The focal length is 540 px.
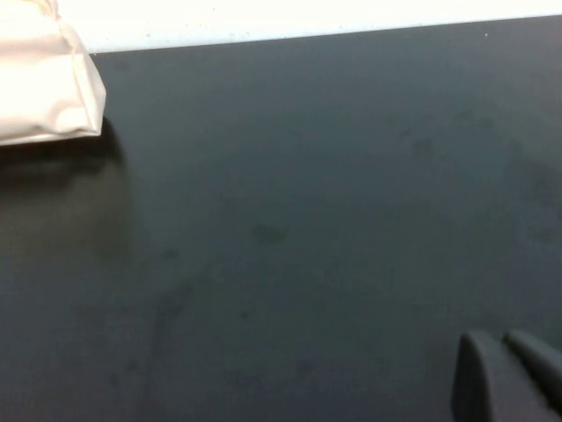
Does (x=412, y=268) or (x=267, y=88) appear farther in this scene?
(x=267, y=88)

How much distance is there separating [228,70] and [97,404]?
0.32 metres

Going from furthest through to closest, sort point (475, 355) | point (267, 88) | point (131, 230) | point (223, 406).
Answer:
point (267, 88)
point (131, 230)
point (223, 406)
point (475, 355)

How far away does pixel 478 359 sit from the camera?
10.1 centimetres

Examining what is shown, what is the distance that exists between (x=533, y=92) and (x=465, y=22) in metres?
0.14

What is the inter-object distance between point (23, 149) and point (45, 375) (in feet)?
0.66

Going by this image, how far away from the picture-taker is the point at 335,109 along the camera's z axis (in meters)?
0.42

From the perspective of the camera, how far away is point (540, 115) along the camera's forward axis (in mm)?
407

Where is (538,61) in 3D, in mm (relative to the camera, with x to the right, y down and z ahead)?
(219, -127, 470)

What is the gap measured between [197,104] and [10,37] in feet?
0.45

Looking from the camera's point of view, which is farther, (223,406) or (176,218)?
(176,218)

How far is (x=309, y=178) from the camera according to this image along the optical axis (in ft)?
1.19

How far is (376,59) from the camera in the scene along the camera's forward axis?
484 mm

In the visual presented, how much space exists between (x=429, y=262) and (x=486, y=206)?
0.06m

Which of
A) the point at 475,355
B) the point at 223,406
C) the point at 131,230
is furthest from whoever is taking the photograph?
the point at 131,230

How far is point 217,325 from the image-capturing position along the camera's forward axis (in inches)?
10.91

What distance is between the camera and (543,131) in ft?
1.29

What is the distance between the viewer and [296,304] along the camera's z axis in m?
0.29

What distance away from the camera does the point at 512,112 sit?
41.3 cm

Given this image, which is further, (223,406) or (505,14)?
(505,14)

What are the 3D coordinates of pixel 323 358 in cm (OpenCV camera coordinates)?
(2.1, 7.1, 26.1)

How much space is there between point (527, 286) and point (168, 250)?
198mm

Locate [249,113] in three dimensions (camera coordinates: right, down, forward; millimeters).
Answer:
(-25, -77, 426)
